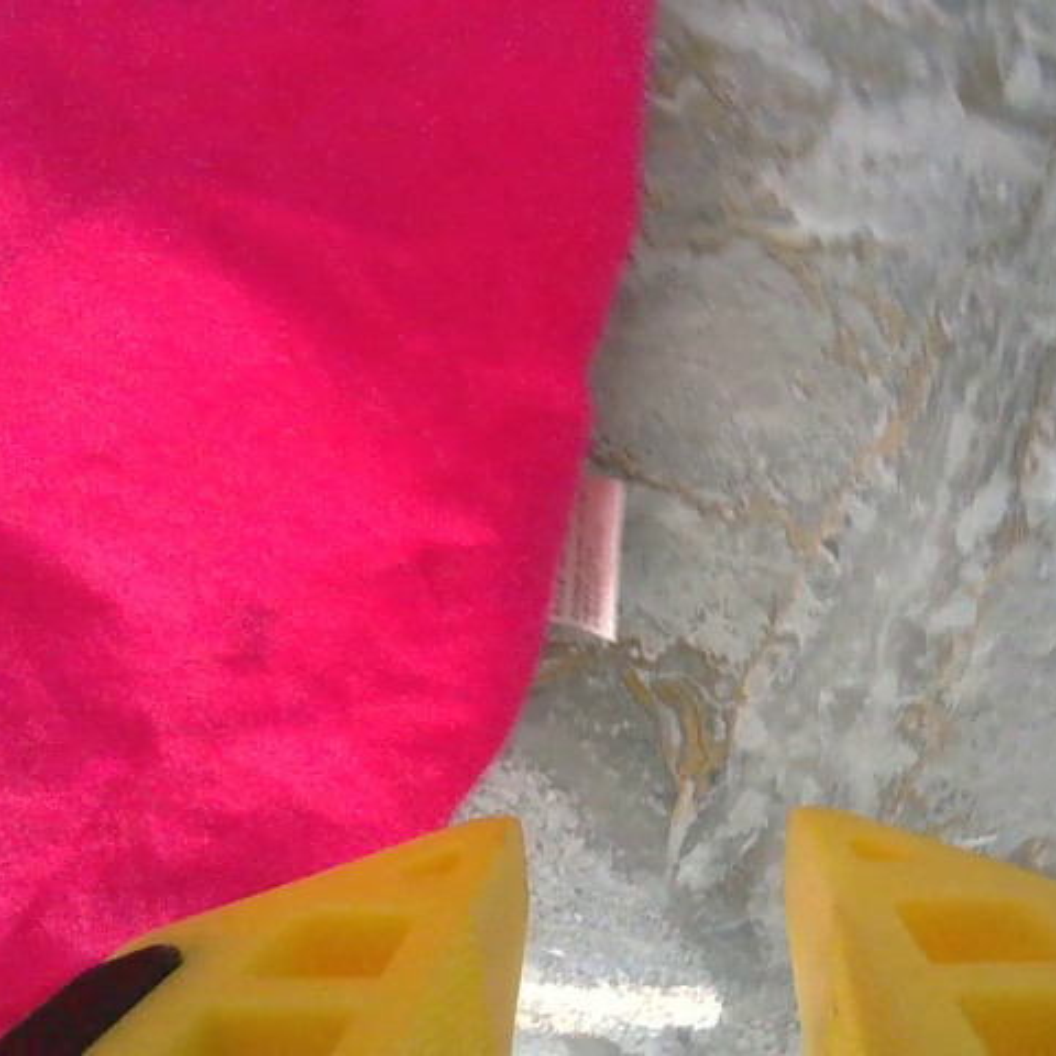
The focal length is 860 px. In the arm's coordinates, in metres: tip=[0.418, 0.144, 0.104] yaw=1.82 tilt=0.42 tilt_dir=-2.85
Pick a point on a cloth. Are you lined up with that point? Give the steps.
Cloth: at (280, 254)
Going straight down, the gripper lands at: (661, 688)
Offset right in the picture ≈ -0.053 m
Offset up in the picture ≈ 0.075 m
Picture right, in the arm's axes = (cos(yaw), sin(yaw)) = (cos(1.82), sin(1.82)) = (-0.247, 0.969)
Picture up, in the arm's axes = (-sin(yaw), cos(yaw)) = (-0.969, -0.247)
Move = offset right × picture right + offset up × picture up = -0.053 × (-0.247, 0.969) + 0.075 × (-0.969, -0.247) = (-0.060, -0.070) m
Goal = tip + move = (0.418, 0.144) + (-0.060, -0.070) = (0.358, 0.074) m
Length of the move = √((-0.060)² + (-0.070)²) = 0.092 m
Lined up (within 0.02 m)? 0.092 ≥ 0.02, so no
